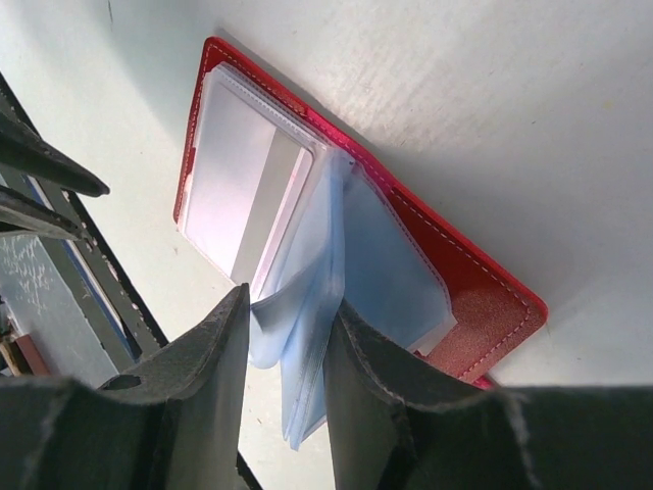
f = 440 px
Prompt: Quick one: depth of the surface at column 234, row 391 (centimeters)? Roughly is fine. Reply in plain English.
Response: It's about 10 centimetres away.

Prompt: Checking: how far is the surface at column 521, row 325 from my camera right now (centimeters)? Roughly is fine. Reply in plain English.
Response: Around 13 centimetres.

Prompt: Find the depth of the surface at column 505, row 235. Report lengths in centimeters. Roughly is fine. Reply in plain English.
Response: The camera is 13 centimetres from the surface at column 505, row 235.

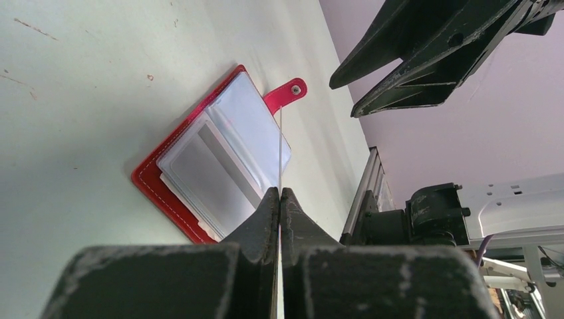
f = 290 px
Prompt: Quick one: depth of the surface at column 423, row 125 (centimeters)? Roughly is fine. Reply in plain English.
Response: It's about 68 centimetres away.

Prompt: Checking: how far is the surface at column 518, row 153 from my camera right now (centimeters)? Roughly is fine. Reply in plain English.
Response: Around 63 centimetres.

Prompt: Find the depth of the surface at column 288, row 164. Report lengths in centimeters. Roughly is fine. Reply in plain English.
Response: The camera is 31 centimetres from the surface at column 288, row 164.

